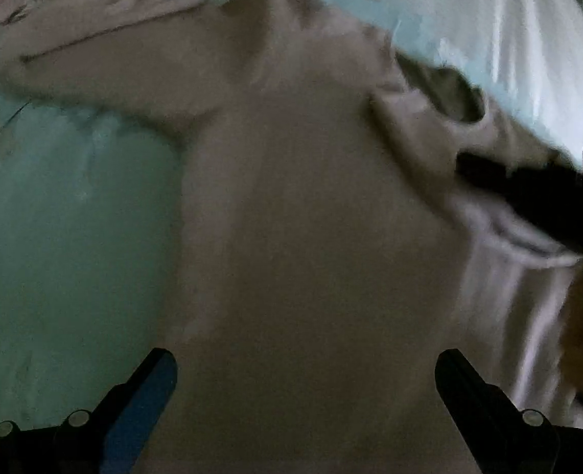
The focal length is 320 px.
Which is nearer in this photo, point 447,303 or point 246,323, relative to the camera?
point 246,323

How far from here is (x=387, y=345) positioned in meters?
0.168

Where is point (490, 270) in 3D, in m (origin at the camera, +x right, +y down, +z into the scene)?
(0.162, 0.025, 0.221)

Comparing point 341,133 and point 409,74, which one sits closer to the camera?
point 341,133

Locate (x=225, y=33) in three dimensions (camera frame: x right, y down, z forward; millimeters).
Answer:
(-62, -187, 242)

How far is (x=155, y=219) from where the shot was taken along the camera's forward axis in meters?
0.152

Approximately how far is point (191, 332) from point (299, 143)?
142 mm

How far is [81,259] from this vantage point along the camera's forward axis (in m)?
0.129

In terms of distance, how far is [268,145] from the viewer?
0.201 meters

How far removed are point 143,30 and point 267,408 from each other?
1.009 ft

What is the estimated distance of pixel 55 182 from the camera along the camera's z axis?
0.460 feet

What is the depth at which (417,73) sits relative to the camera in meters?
0.318

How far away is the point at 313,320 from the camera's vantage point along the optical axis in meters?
0.161

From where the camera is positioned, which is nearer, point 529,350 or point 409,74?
point 529,350

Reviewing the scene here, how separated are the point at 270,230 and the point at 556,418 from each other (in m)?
0.291

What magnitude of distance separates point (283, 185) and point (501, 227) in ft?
0.624

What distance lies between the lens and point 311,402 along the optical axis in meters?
0.138

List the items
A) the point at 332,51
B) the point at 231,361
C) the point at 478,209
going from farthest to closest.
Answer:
the point at 332,51, the point at 478,209, the point at 231,361

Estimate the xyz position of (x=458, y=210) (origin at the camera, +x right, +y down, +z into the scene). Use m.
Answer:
(0.131, -0.023, 0.225)

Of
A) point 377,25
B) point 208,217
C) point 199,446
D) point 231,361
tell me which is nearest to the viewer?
point 199,446

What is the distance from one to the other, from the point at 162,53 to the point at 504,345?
357 millimetres

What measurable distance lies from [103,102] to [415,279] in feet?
0.799

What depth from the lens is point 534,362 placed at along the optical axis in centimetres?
19.6
